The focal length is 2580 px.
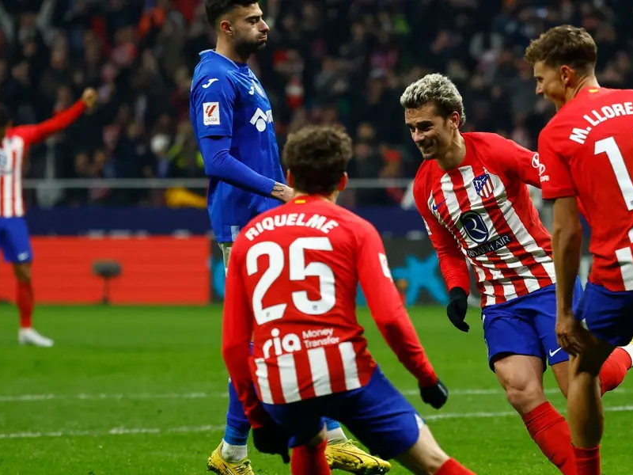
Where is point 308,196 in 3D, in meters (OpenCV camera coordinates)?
(-0.03, -0.15, 9.78)

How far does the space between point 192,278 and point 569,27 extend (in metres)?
27.8

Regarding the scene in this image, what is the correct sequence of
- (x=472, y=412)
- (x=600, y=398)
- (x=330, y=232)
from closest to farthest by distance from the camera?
(x=330, y=232) < (x=600, y=398) < (x=472, y=412)

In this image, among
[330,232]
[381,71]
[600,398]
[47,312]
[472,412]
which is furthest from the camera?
[381,71]

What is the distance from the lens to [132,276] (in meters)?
39.5

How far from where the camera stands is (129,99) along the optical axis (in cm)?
4603

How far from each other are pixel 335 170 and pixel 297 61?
3622 centimetres

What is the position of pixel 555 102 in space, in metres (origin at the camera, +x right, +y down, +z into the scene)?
(1.06, -0.60, 11.48)

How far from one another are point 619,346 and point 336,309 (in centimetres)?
215

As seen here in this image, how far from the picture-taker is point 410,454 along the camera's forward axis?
9.49 meters

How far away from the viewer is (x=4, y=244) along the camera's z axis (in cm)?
2851

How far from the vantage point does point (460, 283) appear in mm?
12959

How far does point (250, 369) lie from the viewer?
994cm

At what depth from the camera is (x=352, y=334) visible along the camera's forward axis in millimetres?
9507

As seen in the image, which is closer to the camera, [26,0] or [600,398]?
[600,398]

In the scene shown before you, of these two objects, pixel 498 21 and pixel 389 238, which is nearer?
pixel 389 238

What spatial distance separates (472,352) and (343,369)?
16949 mm

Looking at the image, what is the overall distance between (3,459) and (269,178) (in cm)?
268

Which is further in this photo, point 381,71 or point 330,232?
point 381,71

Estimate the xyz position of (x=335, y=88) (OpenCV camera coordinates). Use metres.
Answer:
(0.33, -2.57, 44.47)

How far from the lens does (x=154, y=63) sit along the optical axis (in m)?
47.2

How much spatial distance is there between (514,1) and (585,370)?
1408 inches

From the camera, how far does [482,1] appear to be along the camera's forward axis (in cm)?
4674
